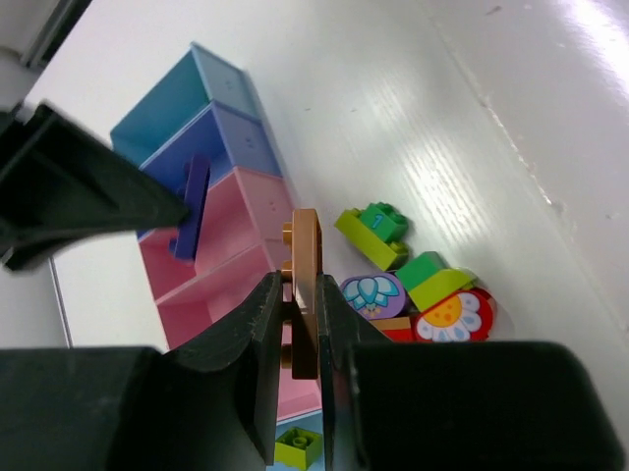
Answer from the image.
* **range to the spot at [403, 275]:** 315 mm
* **the spot at [314, 442] depth estimate:** 374 mm
* **camera-to-spot at [613, 235] distance:** 264 mm
* **nearer of the spot at [515, 92] and the spot at [346, 36]:** the spot at [515, 92]
* **3D dist the spot at [352, 333] to the spot at [346, 36]:** 367 mm
* **the spot at [352, 333] camera distance:** 88 mm
* **distance from camera to the spot at [41, 81]:** 714 mm
